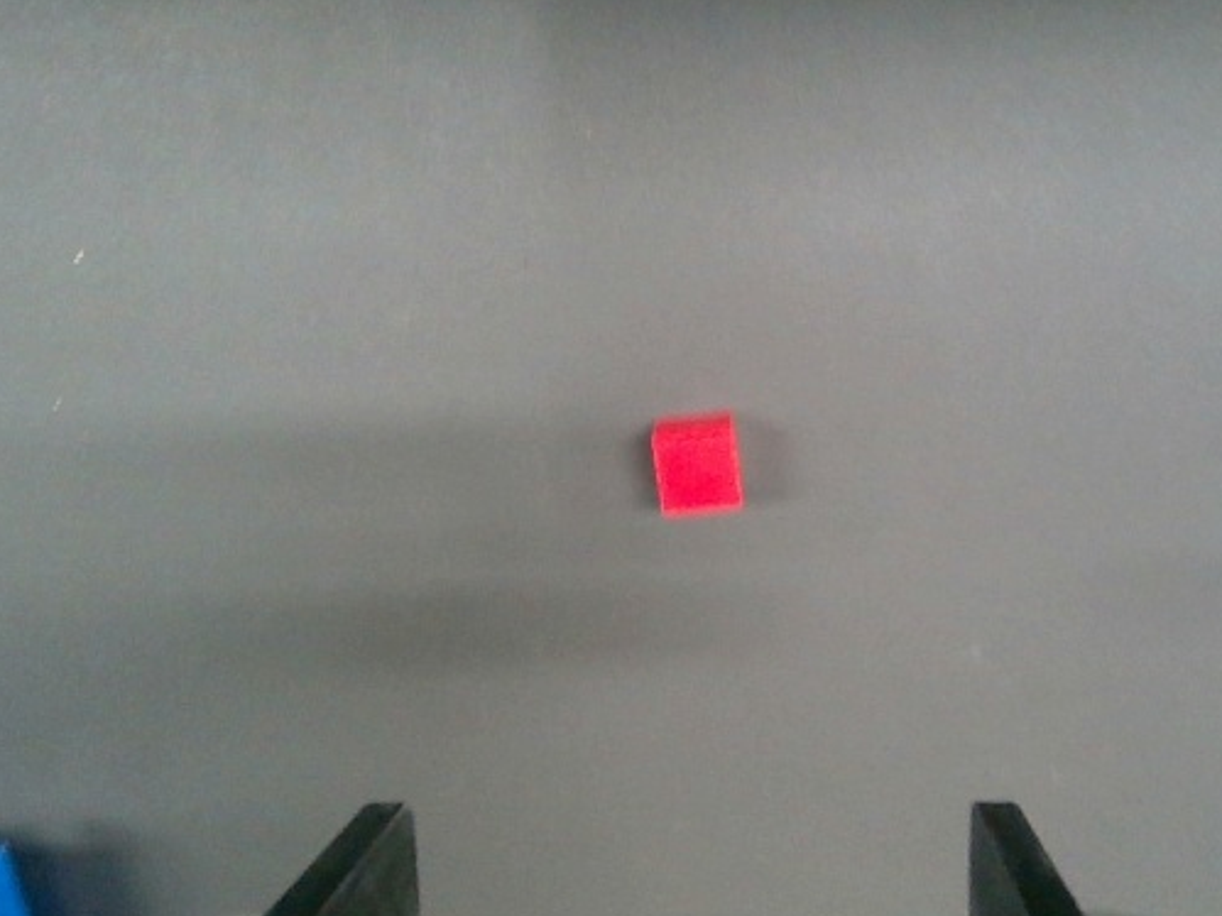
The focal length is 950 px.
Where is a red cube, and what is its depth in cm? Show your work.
Pixel: (694, 449)
Edges: (691, 417), (702, 514)
Size in pixels = √((702 − 691)² + (514 − 417)²) = 98 px
Actual size ≈ 4.5 cm
Depth = focal length × actual size ÷ size in pixels = 950 × 4.5 ÷ 98 = 43.6 cm
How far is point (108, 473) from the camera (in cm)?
44.3
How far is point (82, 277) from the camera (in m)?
0.416
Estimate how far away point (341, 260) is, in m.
0.416
